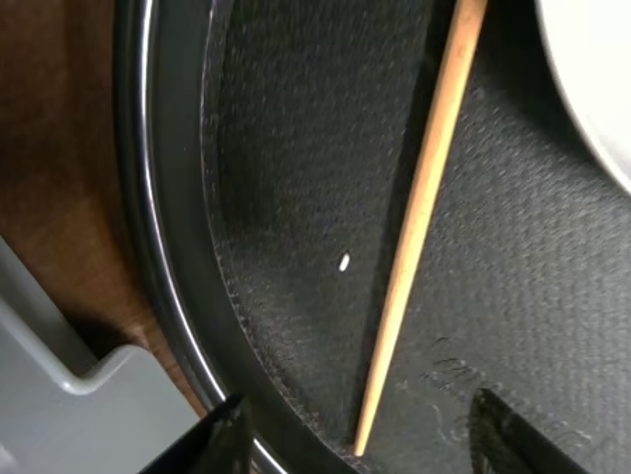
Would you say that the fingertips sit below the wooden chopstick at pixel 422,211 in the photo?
yes
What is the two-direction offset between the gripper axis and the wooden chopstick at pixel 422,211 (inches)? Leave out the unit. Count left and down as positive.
[-0.7, -0.8]
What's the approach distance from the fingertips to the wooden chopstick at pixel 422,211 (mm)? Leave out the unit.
66
